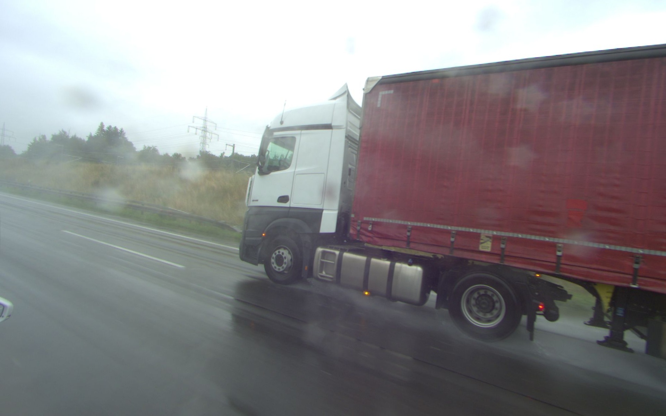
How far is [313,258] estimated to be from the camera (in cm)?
651

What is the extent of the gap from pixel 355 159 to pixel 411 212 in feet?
4.79

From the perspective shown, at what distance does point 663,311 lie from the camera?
13.6ft

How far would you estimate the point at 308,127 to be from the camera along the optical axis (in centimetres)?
695

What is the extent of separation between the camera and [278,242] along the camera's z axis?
274 inches

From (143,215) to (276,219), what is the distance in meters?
17.7

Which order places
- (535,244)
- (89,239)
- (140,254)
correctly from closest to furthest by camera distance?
(535,244) < (140,254) < (89,239)

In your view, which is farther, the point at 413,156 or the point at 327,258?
the point at 327,258

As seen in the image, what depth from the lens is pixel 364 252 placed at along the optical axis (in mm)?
5860

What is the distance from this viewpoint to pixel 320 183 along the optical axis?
21.7 feet

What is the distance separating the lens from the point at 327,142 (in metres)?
6.51

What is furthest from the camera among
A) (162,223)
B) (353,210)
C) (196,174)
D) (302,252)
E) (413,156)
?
(196,174)

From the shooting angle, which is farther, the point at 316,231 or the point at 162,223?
the point at 162,223

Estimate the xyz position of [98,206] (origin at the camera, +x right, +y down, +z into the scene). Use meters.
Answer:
(-16.31, -0.74, 23.62)

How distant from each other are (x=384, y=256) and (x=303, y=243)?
6.28ft

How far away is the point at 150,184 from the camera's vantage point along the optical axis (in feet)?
105

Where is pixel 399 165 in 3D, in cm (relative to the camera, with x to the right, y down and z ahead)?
(109, -84, 574)

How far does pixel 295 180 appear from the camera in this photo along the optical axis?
6.94 m

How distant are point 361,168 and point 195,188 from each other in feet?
85.0

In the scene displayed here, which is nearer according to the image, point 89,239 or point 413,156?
point 413,156

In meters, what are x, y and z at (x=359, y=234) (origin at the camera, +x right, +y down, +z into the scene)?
(0.44, 0.30, 6.07)

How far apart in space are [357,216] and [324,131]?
179cm

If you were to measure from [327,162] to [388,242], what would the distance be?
6.55 ft
